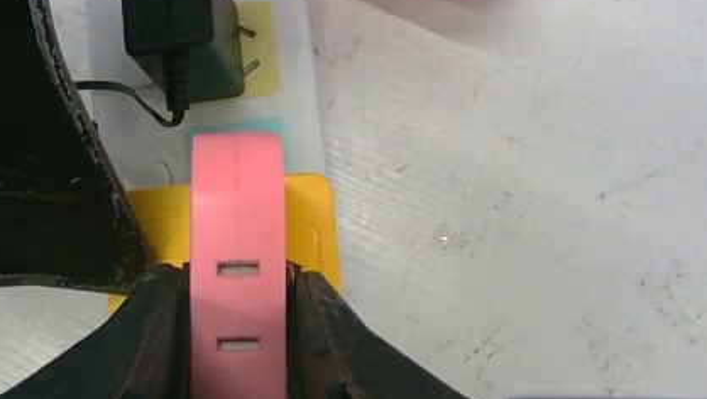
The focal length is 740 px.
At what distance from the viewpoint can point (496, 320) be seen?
269 millimetres

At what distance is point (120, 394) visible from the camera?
0.261 feet

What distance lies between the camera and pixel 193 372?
120 mm

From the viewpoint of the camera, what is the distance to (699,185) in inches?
10.90

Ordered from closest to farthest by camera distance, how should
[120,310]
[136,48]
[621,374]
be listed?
[120,310]
[136,48]
[621,374]

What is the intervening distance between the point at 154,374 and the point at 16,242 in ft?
0.243

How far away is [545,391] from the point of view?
0.266 meters

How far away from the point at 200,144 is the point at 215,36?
8.2 centimetres

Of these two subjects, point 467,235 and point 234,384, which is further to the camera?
point 467,235

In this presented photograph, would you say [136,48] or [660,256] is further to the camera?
[660,256]

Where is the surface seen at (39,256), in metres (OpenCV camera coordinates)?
(-0.069, 0.013, 0.154)

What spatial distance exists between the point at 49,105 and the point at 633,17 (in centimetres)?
22.5

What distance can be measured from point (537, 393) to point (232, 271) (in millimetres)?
175

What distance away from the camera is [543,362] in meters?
0.267

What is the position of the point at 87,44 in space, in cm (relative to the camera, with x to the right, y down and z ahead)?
(-9.6, -5.6, 25.4)

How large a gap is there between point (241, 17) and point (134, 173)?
0.212ft

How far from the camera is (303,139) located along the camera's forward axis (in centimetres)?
24.9

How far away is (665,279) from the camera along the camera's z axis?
0.272 m

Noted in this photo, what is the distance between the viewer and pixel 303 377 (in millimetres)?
115

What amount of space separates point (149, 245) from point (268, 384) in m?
0.069

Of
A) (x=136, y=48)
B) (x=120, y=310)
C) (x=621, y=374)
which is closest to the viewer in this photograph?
(x=120, y=310)

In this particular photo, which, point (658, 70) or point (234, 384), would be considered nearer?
point (234, 384)

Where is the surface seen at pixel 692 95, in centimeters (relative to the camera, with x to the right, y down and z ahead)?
(12.0, -3.8, 28.1)
